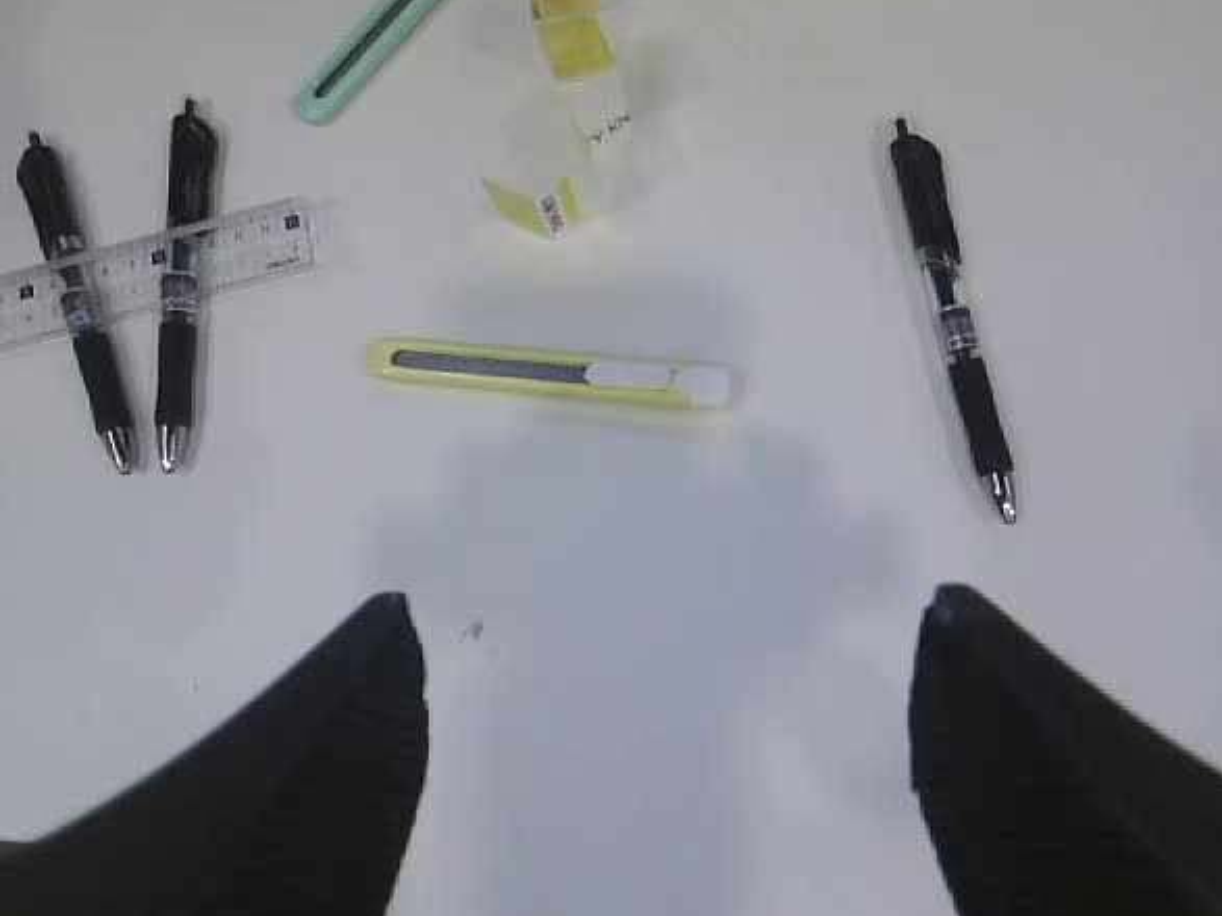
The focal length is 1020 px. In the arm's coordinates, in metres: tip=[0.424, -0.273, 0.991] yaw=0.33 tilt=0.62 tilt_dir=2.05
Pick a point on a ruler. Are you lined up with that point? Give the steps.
Ruler: at (155, 267)
Spot straight below the gripper: (721, 606)
Gap right in the picture: about -0.201 m
Gap up in the picture: about 0.123 m
Picture right, in the arm's axes = (cos(yaw), sin(yaw)) = (cos(0.33), sin(0.33)) = (0.946, 0.324)
Picture up, in the arm's axes = (-sin(yaw), cos(yaw)) = (-0.324, 0.946)
Move = gap right * picture right + gap up * picture up = -0.201 * (0.946, 0.324) + 0.123 * (-0.324, 0.946) = (-0.230, 0.051) m
New position = tip + move = (0.424, -0.273) + (-0.230, 0.051) = (0.194, -0.222) m
Length of the move = sqrt((-0.230)^2 + 0.051^2) = 0.236 m
Lined up (within 0.02 m)? 0.236 >= 0.02, so no
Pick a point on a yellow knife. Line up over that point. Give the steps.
Yellow knife: at (552, 377)
Spot straight below the gripper: (721, 606)
Gap right in the picture: about -0.056 m
Gap up in the picture: about 0.077 m
Picture right, in the arm's axes = (cos(yaw), sin(yaw)) = (cos(0.33), sin(0.33)) = (0.946, 0.324)
Picture up, in the arm's axes = (-sin(yaw), cos(yaw)) = (-0.324, 0.946)
Move = gap right * picture right + gap up * picture up = -0.056 * (0.946, 0.324) + 0.077 * (-0.324, 0.946) = (-0.078, 0.055) m
New position = tip + move = (0.424, -0.273) + (-0.078, 0.055) = (0.346, -0.218) m
Length of the move = sqrt((-0.078)^2 + 0.055^2) = 0.095 m
Already lined up (within 0.02 m)? 0.095 >= 0.02, so no
